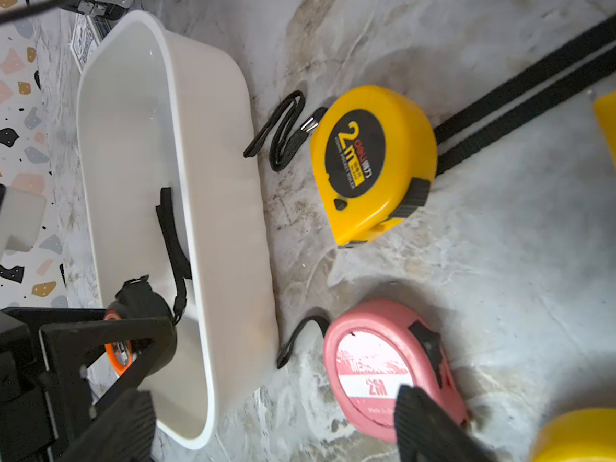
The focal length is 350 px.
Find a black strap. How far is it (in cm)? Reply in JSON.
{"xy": [280, 358], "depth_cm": 23.2}
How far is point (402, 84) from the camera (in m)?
0.16
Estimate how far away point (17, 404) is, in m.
0.16
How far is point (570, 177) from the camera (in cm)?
12.2
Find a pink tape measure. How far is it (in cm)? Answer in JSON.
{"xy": [385, 352], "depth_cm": 15.9}
